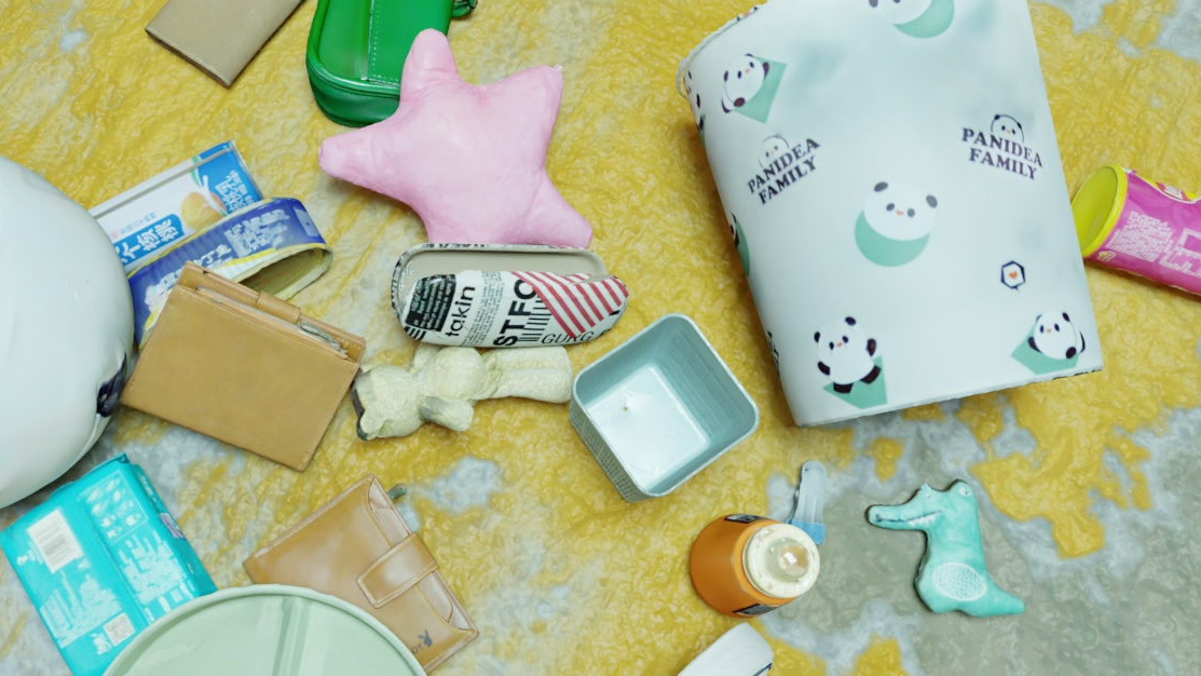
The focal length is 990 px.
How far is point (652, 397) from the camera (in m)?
0.606
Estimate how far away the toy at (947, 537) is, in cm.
67.1
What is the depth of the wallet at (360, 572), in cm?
65.7
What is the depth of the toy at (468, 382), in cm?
68.6
